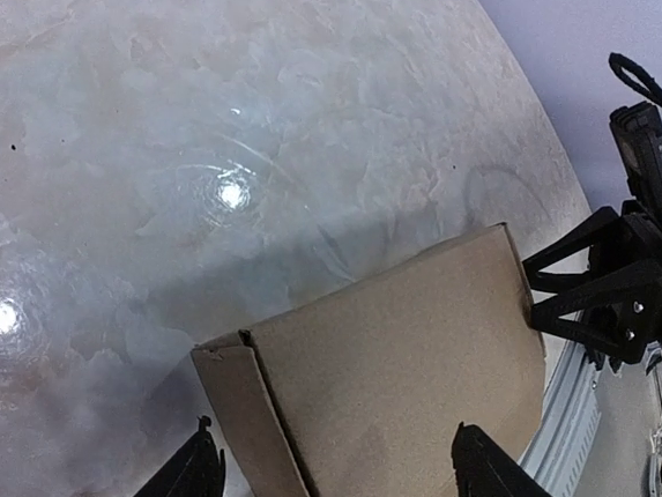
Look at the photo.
Taking depth into account, the spot at pixel <215, 403> and the spot at pixel <289, 8> are 25cm apart.
From the lens, the spot at pixel <406, 406> is about 14cm away.
Measured from the camera, the spot at pixel <451, 171> is 31cm away.
Along the camera's viewing axis, the spot at pixel <289, 8> is 25cm out.
The depth of the spot at pixel <544, 199> is 42cm.
Along the camera's viewing axis, the spot at pixel <560, 135> is 57cm out.
The photo places the spot at pixel <359, 490> at a depth of 12cm.
